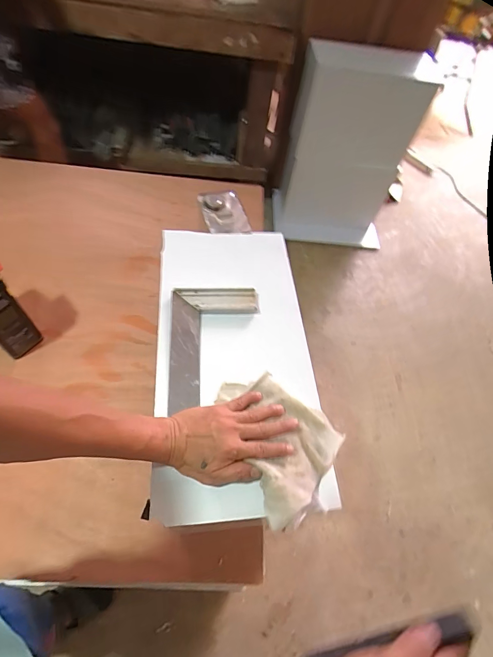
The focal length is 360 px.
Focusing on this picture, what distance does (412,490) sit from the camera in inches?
47.64

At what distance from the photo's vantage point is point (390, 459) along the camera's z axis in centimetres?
122.2

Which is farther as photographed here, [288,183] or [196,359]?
[288,183]

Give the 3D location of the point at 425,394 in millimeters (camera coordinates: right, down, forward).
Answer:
(697, 256, 1388)

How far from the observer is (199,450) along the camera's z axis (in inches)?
16.60

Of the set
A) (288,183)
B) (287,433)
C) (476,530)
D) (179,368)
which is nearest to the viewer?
(287,433)

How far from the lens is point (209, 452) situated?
423 mm

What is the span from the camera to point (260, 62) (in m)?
1.148

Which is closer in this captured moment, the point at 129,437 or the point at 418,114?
the point at 129,437

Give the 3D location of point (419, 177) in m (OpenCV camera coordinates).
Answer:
(0.909, -0.790, 1.869)

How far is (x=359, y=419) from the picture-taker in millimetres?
1293

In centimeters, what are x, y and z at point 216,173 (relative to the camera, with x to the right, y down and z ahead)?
(-13.8, -72.4, 166.2)

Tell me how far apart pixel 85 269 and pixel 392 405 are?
1161mm

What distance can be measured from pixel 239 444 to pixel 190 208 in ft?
3.100

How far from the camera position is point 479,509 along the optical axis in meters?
1.181

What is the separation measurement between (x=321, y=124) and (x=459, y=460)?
4.538ft

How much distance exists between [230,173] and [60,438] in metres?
1.568

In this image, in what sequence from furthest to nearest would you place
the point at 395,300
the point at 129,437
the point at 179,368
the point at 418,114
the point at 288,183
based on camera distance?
the point at 288,183, the point at 395,300, the point at 418,114, the point at 179,368, the point at 129,437

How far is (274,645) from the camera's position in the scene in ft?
3.213

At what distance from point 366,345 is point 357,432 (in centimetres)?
37.1

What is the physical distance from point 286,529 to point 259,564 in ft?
1.522

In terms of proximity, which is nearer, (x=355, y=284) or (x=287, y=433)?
(x=287, y=433)

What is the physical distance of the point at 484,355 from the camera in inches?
57.52
